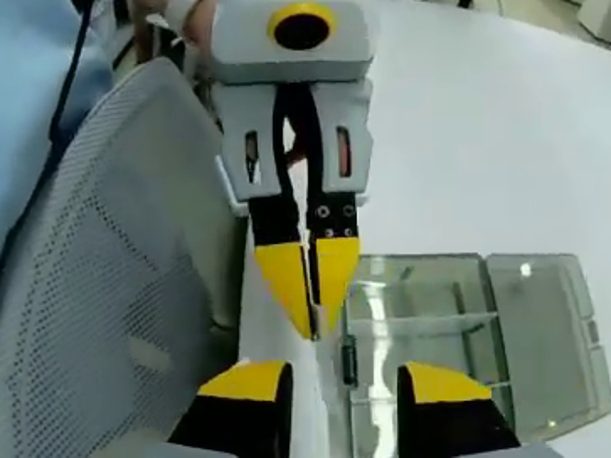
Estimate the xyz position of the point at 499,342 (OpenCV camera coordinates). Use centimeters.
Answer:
(14.0, 8.7, 22.5)

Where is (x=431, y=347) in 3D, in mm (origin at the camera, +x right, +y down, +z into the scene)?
(100, 98, 264)

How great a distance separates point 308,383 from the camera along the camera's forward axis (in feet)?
0.84

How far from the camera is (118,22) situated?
1834 millimetres

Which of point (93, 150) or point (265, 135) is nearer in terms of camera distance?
point (265, 135)

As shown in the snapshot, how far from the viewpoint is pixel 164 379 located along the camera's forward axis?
25.9cm

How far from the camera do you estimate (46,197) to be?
173mm

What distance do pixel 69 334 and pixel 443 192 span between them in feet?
1.16

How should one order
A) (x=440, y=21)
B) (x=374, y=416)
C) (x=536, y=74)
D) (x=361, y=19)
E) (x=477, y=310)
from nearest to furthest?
(x=361, y=19)
(x=374, y=416)
(x=477, y=310)
(x=536, y=74)
(x=440, y=21)

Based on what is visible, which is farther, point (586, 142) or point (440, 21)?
point (440, 21)

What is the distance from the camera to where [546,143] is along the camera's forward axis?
0.39 metres

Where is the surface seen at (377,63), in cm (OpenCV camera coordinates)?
(10.2, -24.2, 47.2)

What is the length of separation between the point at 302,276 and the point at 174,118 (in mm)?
189

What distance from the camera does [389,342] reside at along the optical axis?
0.882 ft

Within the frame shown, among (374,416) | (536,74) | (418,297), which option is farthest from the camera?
(536,74)

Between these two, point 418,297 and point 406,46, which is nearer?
point 418,297

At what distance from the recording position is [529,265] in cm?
26.9

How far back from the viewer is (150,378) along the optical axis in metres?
0.25

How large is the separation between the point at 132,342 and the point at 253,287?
11.2 cm

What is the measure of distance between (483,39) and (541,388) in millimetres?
603

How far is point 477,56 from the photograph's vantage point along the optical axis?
502 mm

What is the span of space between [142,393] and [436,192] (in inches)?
13.04

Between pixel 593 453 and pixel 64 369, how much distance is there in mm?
423
